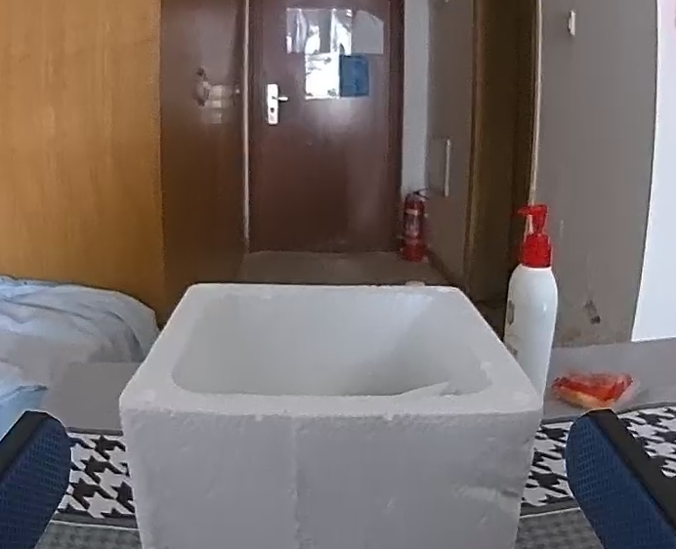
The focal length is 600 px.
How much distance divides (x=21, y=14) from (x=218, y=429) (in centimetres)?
149.5

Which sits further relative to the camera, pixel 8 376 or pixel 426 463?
pixel 8 376

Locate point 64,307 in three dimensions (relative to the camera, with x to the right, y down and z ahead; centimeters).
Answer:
(-67.0, 8.7, 137.4)

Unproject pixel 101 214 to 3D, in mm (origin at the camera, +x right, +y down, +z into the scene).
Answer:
(-609, -150, 1460)

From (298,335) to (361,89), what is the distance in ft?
12.135

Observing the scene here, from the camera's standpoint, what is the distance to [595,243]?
5.816 feet

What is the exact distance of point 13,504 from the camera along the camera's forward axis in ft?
0.277

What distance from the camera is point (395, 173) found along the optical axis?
403.4 cm

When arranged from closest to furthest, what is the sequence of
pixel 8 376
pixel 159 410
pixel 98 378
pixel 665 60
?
pixel 159 410
pixel 98 378
pixel 8 376
pixel 665 60

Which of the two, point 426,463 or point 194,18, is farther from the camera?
point 194,18

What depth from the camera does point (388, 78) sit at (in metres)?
3.852

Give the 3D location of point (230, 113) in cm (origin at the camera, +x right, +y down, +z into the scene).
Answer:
(-55.1, -82.0, 297.0)

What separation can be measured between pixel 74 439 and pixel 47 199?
114.1 cm

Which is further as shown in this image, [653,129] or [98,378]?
[653,129]

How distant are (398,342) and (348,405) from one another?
15.4 cm

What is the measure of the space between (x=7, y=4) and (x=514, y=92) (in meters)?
2.318

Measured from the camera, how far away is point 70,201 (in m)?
1.445

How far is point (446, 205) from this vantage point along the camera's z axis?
11.498 feet

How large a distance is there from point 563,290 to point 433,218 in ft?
6.054

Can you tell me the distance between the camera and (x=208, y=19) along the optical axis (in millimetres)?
2125

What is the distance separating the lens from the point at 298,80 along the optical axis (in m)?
3.810

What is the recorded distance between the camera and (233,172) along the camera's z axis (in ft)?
10.447

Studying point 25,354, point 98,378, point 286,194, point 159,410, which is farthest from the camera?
point 286,194
